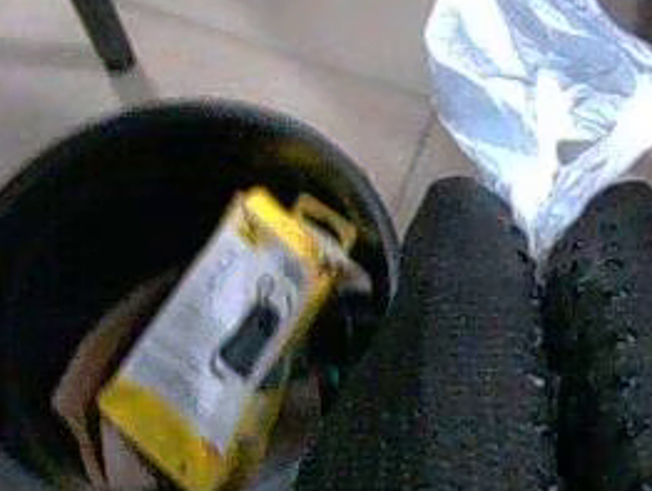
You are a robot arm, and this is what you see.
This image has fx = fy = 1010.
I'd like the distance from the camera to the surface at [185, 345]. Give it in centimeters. 66.0
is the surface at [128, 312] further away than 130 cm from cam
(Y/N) N.
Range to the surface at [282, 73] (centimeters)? 88.5
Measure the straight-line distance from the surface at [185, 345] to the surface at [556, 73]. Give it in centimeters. 57.9
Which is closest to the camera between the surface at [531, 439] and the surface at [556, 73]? surface at [531, 439]
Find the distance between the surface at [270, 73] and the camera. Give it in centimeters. 88.5
